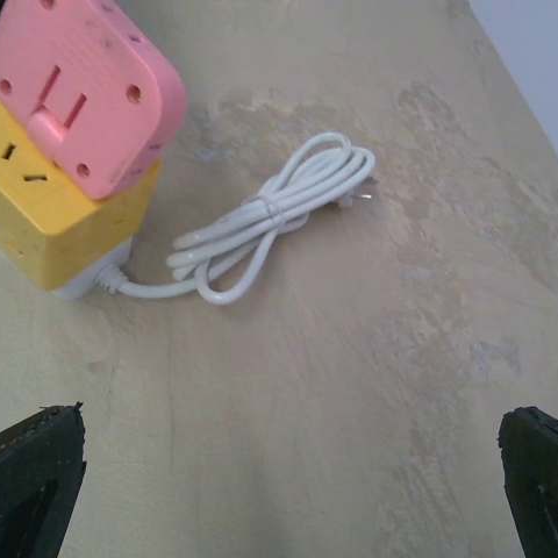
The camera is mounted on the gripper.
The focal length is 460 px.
<question>Is the yellow cube at <20, 198> right of the gripper or left of it?</question>
<answer>Relative to my fingers, the yellow cube at <20, 198> is on my left.</answer>
<question>how far the light pink plug at <92, 90> from gripper fingers</question>
<answer>From the fingertips, the distance to the light pink plug at <92, 90> comes to 5.2 inches.</answer>
<question>how far forward must the claw go to be level with the yellow cube at <20, 198></question>
<answer>In the pointing direction, the distance still to close between the jaws and the yellow cube at <20, 198> is 3.4 inches.</answer>
